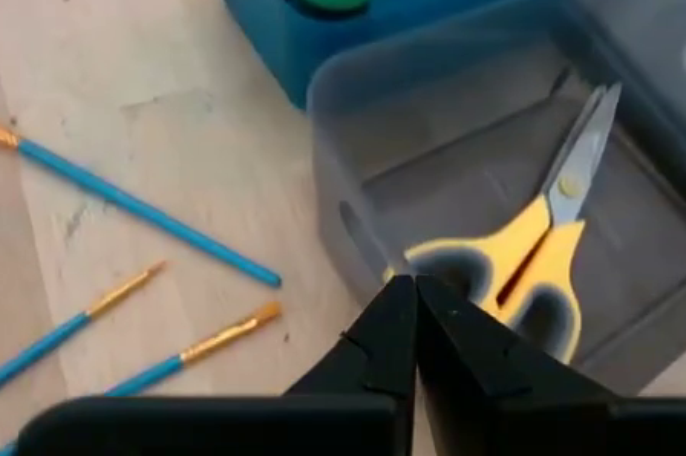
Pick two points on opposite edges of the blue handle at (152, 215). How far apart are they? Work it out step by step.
Physical size ≈ 13.0 cm
Edges: (21, 145), (280, 284)
Apparent size = √((280 - 21)² + (284 - 145)²) = 294 px
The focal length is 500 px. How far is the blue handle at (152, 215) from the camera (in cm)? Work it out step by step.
Distance = focal length · physical size / apparent size = 500 · 13.0 / 294 = 22.1 cm
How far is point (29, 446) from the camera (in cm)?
3.6
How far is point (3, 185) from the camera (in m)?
0.209
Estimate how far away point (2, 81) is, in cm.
23.4
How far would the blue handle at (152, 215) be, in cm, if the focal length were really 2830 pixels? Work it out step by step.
Distance = focal length · physical size / apparent size = 2830 · 13.0 / 294 = 125.1 cm
